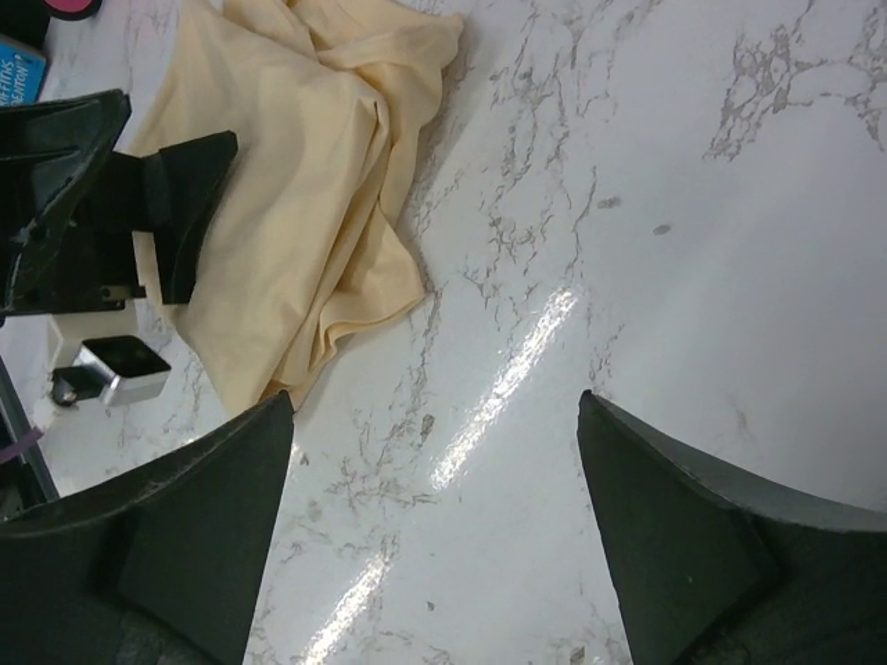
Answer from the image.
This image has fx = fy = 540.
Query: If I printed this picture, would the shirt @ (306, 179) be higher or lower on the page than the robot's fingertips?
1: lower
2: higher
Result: 2
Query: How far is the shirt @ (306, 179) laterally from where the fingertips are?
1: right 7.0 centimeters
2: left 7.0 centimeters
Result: 2
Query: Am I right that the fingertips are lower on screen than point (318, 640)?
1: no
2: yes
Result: 1
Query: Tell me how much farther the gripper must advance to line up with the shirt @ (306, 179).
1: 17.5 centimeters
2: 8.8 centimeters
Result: 1
